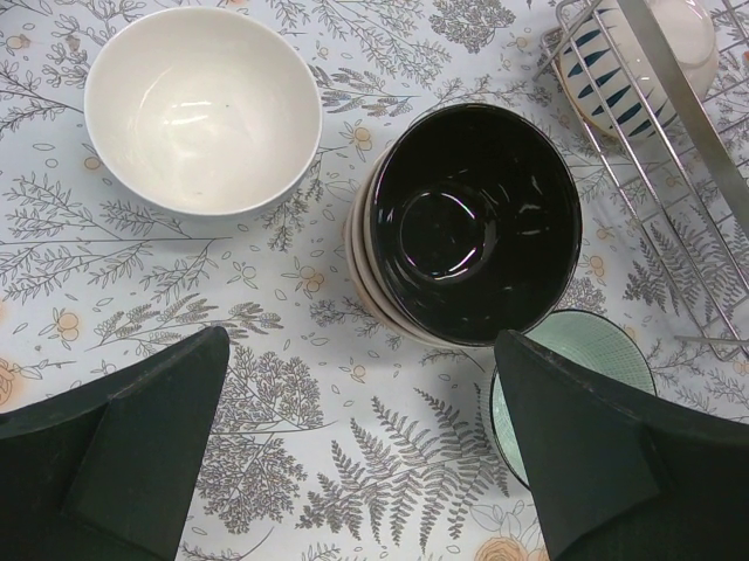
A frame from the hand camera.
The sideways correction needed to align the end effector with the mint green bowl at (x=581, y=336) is 0.137 meters to the right.
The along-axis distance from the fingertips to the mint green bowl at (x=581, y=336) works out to 0.078 meters.
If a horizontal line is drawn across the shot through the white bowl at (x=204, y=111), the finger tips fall below it.
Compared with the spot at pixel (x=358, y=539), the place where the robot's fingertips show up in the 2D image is higher.
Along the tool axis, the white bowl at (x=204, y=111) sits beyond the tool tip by 0.177 meters.
